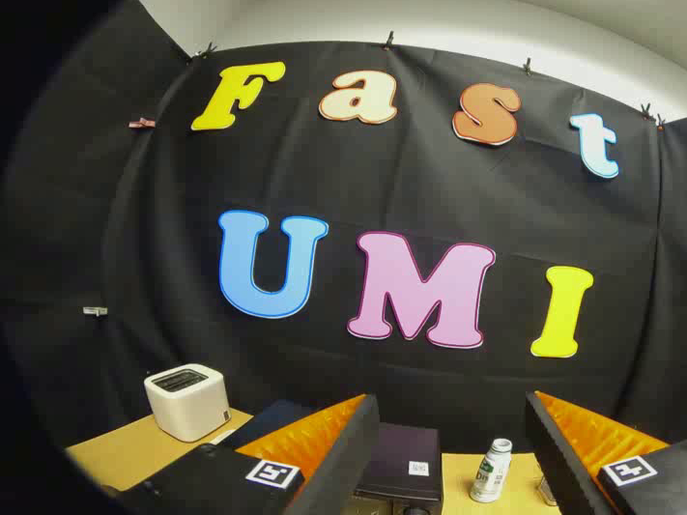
please estimate depth for the toaster oven near <400, 489>
Use a full sentence. Answer: In camera coordinates, the toaster oven near <400, 489> has a depth of 30.4cm.
Between point <286, 311> and the toaster oven near <400, 489>, what's the distance? Use a full sentence. Answer: The straight-line distance between point <286, 311> and the toaster oven near <400, 489> is 56.4cm.
Is the camera closer to point <502, 445> than to point <431, 360>? Answer: Yes
What's the length of the vector from point <502, 445> to point <453, 101>? Use a full sentence. Answer: distance from point <502, 445> to point <453, 101> is roughly 96.9cm
